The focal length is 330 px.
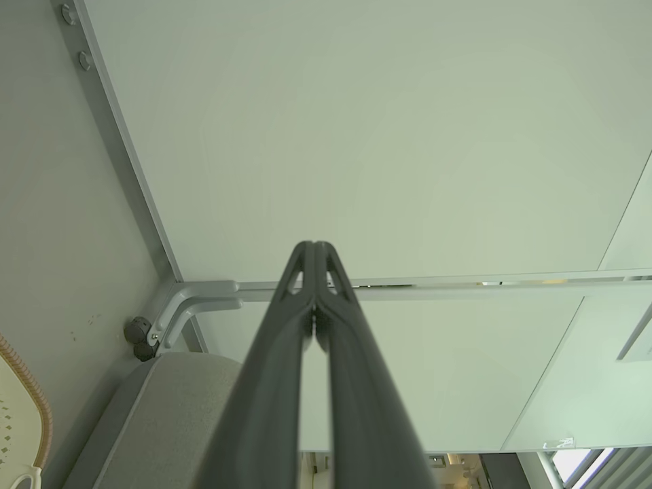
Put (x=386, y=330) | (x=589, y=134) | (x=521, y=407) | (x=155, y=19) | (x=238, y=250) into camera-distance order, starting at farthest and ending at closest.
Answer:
(x=521, y=407), (x=386, y=330), (x=238, y=250), (x=589, y=134), (x=155, y=19)

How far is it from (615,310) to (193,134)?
1203 mm

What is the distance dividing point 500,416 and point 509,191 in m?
0.995

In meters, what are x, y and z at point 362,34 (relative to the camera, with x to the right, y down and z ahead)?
(0.065, -0.373, 0.582)

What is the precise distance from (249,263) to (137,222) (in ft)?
1.014

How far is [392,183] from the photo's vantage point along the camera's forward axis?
75.4cm

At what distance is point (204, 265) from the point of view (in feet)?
2.925

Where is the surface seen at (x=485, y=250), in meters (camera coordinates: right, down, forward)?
(0.398, 0.016, 0.860)

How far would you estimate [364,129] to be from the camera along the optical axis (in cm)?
68.3

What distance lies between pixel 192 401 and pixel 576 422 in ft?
4.774

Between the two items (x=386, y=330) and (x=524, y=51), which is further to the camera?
(x=386, y=330)

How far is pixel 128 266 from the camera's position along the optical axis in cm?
79.2

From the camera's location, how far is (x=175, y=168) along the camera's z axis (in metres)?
0.728

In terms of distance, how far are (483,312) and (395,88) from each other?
68.5cm

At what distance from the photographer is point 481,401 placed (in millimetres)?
1256

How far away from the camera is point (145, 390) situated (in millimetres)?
650

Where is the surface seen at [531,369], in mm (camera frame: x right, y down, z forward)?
(680, 415, 1143)

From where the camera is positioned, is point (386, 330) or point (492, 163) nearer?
point (492, 163)

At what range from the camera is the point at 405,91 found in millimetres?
639

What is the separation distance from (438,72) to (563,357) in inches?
38.99

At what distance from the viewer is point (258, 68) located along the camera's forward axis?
24.09 inches

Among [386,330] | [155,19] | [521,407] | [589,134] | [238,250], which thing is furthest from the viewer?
[521,407]

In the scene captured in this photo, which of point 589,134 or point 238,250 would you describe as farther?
point 238,250
